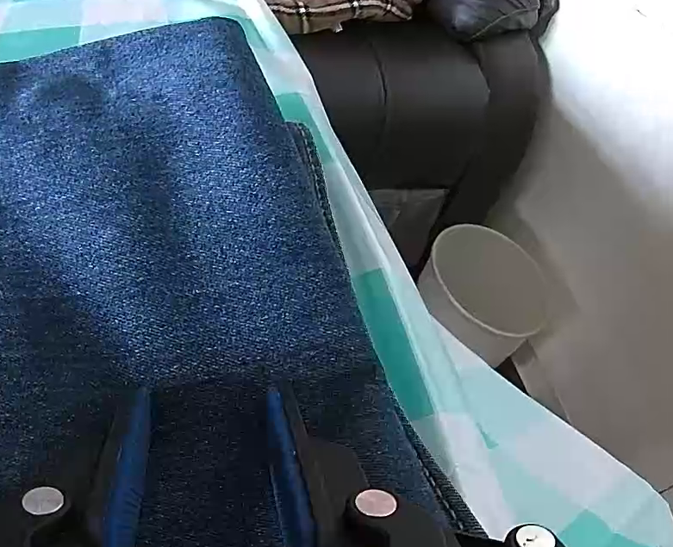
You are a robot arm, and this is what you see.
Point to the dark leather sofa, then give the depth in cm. (x=441, y=91), 70.9 cm
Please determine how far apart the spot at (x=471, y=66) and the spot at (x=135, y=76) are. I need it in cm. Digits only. 68.4
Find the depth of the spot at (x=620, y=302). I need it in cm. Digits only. 76.2
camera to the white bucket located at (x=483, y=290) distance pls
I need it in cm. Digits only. 89.6
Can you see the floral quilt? No
